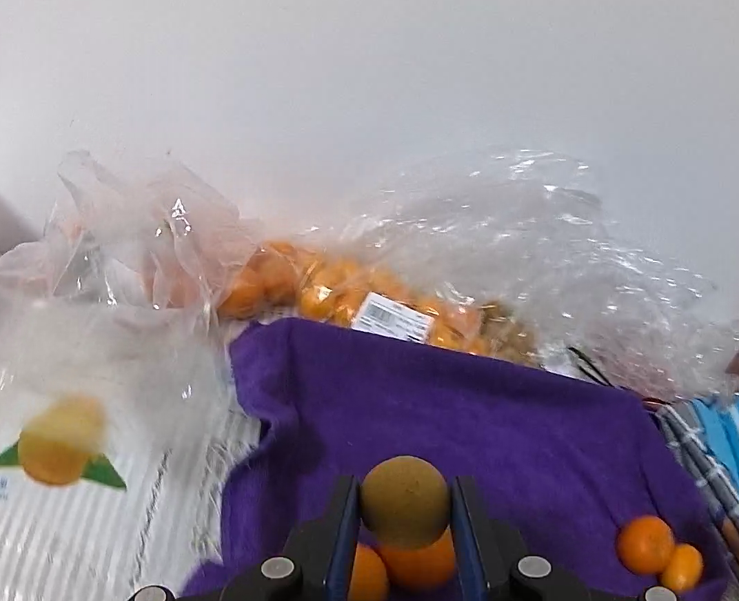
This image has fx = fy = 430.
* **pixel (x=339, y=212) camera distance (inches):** 15.5
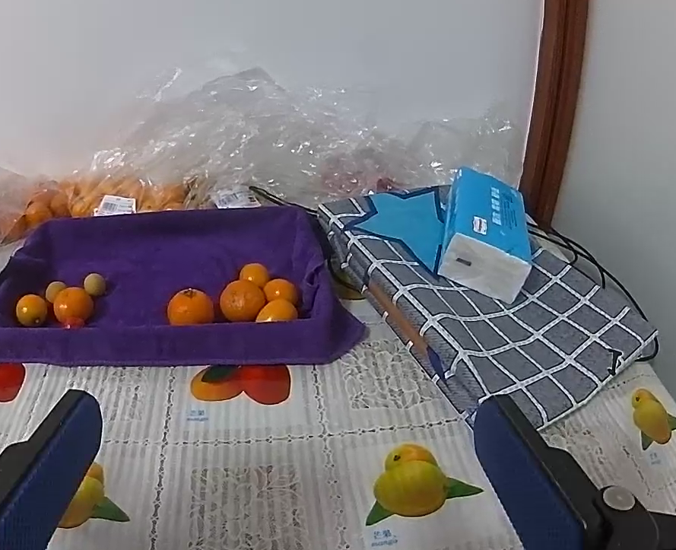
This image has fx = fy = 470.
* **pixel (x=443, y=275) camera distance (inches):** 18.3
